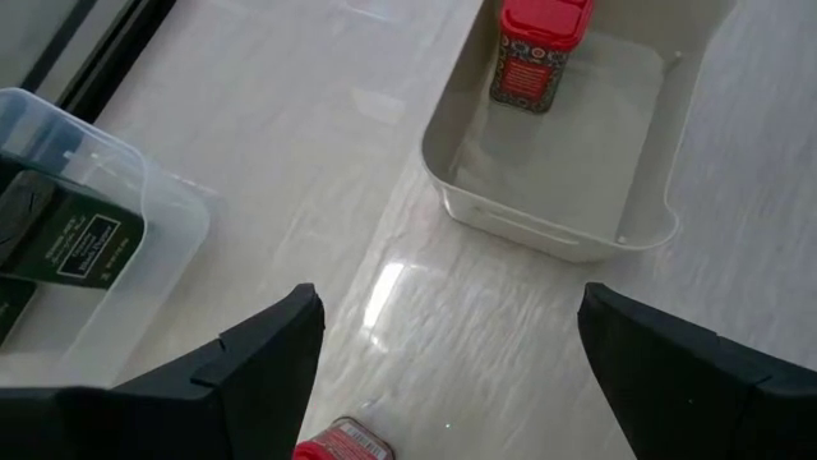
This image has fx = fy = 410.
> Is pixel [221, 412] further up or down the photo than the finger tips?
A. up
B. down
B.
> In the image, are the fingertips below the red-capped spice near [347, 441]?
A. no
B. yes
A.
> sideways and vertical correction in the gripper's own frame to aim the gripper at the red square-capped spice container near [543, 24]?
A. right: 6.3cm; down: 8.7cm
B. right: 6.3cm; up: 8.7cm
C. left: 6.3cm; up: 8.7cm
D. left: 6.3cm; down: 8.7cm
B.
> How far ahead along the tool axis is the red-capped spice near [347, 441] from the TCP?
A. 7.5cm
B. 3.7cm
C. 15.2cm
A.
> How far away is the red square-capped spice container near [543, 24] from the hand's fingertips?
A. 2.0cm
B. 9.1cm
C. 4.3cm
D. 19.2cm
D.
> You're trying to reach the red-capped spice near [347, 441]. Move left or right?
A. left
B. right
A.
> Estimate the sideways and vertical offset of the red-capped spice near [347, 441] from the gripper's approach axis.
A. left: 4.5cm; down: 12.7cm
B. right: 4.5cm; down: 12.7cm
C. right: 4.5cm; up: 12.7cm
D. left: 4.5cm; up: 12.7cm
A.
